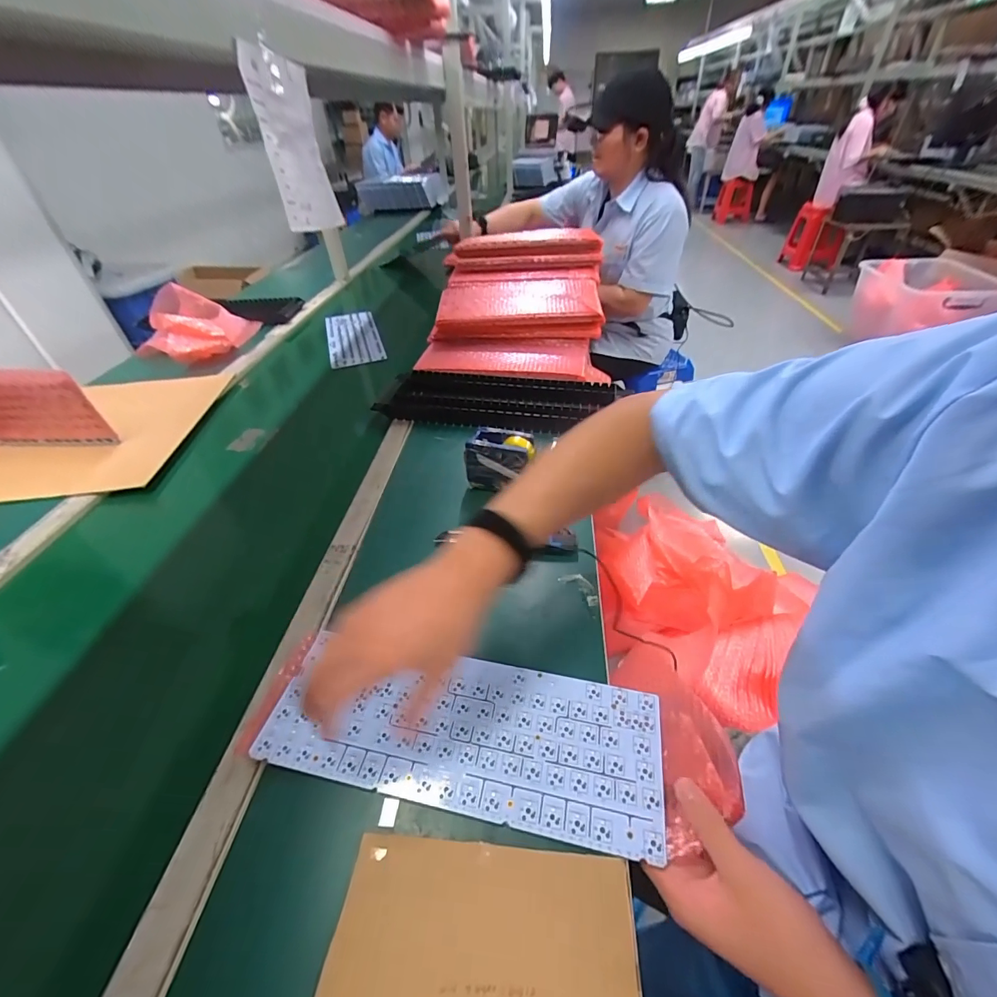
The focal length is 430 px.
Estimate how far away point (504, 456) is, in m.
0.597
